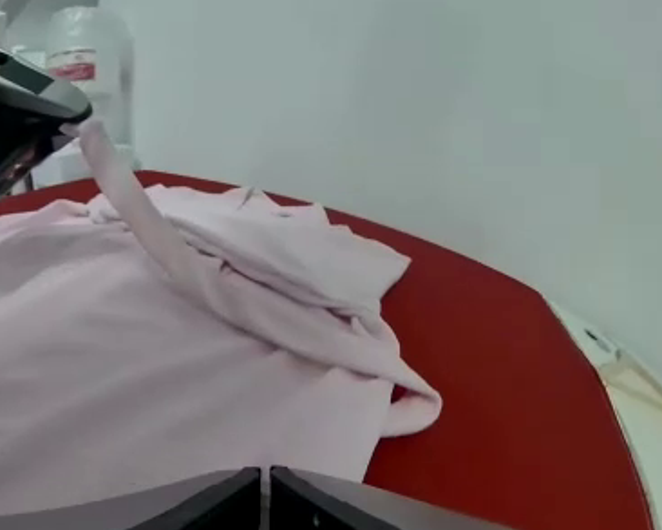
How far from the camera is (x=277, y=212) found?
1.641ft

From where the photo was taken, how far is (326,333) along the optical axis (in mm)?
173

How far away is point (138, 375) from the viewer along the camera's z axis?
0.106m

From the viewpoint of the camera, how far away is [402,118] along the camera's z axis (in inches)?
22.55

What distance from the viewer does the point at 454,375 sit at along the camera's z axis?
0.195 m

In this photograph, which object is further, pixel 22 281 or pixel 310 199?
pixel 310 199

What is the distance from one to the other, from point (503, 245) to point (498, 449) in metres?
0.517

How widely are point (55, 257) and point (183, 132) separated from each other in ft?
2.318

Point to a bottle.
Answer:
(87,56)

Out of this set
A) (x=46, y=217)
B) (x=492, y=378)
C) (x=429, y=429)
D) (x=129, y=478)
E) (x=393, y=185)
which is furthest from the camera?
(x=393, y=185)

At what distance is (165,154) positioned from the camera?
0.783m

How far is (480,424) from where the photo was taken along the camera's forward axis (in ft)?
0.506

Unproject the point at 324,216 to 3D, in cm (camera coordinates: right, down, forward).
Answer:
(-1.0, -8.1, 47.1)

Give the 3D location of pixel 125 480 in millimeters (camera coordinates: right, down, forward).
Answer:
(-87, 91, 71)

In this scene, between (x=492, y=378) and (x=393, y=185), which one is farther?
(x=393, y=185)

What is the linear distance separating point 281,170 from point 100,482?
700 mm

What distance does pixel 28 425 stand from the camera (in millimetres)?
58

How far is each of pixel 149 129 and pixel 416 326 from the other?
0.997m
